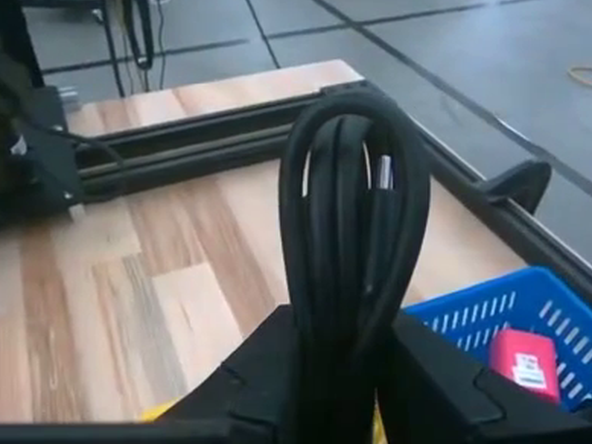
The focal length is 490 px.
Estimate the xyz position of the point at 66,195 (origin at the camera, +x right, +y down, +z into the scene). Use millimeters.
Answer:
(-182, -21, 389)

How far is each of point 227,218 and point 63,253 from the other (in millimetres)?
130

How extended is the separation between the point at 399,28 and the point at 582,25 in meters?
1.195

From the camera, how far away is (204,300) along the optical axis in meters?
0.348

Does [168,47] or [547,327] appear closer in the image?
[547,327]

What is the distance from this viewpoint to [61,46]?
8.902ft

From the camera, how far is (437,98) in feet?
8.003

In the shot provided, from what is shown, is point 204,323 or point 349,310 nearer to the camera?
point 349,310

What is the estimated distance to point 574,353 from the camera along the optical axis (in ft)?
0.934

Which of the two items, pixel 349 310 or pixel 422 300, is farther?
pixel 422 300

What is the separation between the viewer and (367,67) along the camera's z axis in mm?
2677

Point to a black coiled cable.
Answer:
(344, 190)

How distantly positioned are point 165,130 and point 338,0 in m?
3.331

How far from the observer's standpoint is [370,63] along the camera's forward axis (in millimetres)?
2726

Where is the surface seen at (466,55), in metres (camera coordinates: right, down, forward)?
(0.960, -0.939, 2.825)

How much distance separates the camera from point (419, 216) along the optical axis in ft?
0.291

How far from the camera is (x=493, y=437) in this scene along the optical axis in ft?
0.180

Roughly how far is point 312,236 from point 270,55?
2.807 meters
